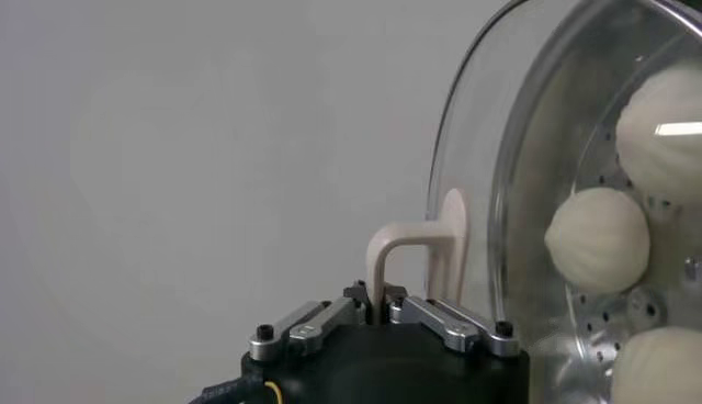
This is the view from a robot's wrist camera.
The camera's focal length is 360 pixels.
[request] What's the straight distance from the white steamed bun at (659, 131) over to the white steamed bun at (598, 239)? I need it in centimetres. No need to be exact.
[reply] 9 centimetres
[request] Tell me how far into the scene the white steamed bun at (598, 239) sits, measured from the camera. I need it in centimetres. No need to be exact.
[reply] 24 centimetres
